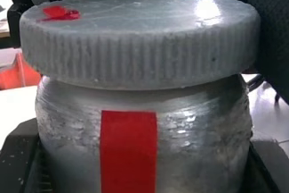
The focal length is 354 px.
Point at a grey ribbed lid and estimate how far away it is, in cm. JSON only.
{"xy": [137, 40], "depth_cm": 5.7}
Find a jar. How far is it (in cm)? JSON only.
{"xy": [133, 192], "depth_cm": 6.4}
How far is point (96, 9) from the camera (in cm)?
7.8
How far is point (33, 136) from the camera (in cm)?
8.1
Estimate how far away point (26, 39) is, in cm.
6.8
